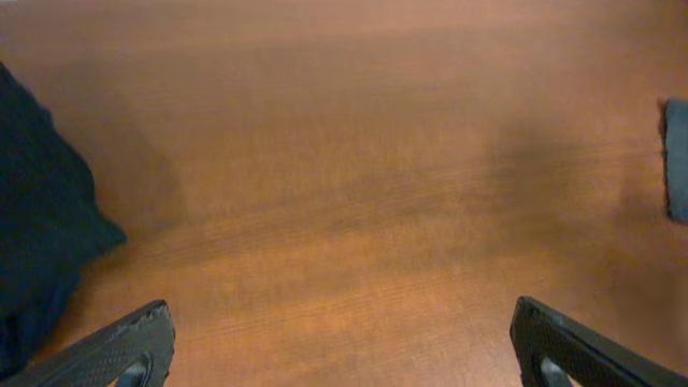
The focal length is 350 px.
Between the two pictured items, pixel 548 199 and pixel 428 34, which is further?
pixel 428 34

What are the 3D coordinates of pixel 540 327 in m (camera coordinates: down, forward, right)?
(0.032, 0.082, 0.046)

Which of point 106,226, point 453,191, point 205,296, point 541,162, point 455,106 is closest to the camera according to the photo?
point 106,226

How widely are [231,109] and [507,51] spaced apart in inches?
14.47

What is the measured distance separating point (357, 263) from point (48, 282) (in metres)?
0.212

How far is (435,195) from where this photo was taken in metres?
0.333

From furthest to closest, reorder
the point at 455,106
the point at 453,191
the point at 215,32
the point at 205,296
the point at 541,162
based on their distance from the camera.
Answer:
1. the point at 215,32
2. the point at 455,106
3. the point at 541,162
4. the point at 453,191
5. the point at 205,296

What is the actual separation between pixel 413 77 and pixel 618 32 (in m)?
0.355

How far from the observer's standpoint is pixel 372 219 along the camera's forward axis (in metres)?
0.313

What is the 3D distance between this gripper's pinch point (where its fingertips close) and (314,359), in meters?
0.176

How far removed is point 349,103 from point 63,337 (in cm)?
32.1

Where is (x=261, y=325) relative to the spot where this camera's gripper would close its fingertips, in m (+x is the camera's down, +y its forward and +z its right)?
(0.063, 0.163, -0.061)

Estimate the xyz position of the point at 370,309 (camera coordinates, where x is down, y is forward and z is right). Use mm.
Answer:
(89, 271, 19)

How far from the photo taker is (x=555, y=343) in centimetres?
7.7

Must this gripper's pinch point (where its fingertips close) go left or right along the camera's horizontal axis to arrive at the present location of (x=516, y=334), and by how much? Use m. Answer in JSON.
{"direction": "right", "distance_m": 0.047}

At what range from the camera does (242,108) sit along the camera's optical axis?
0.372 metres

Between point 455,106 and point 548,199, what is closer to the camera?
point 548,199

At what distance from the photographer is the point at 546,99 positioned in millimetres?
421

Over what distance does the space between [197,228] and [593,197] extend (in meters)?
0.379

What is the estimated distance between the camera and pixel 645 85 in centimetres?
45.3

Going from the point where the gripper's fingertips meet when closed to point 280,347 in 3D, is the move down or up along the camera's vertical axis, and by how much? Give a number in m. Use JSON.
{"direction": "down", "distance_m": 0.077}

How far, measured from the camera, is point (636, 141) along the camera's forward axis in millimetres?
396

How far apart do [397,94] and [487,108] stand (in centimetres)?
10.6

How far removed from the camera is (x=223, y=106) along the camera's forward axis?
371 millimetres

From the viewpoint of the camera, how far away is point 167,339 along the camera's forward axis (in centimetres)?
9.2

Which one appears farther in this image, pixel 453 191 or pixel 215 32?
pixel 215 32

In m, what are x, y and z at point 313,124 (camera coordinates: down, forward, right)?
(-0.074, 0.368, -0.034)
